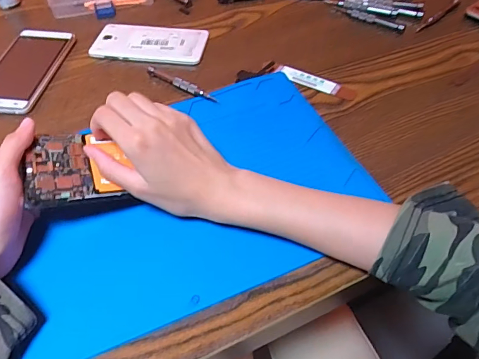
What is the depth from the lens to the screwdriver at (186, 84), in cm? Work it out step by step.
Edges: (147, 69), (217, 100)
True size across the view ≈ 8.8 cm
Apparent size = √((217 − 147)² + (100 − 69)²) = 77 px
Focal length ≈ 400 px
Depth = focal length × true size / apparent size = 400 × 8.8 / 77 = 45.7 cm
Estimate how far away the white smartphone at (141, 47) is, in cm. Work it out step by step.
Edges: (94, 41), (204, 49)
True size across the view ≈ 14.2 cm
Apparent size = √((204 − 94)² + (49 − 41)²) = 110 px
Depth = focal length × true size / apparent size = 400 × 14.2 / 110 = 51.6 cm
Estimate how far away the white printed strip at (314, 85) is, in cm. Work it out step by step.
Edges: (275, 68), (355, 96)
True size across the view ≈ 9.8 cm
Apparent size = √((355 − 275)² + (96 − 68)²) = 85 px
Depth = focal length × true size / apparent size = 400 × 9.8 / 85 = 46.1 cm
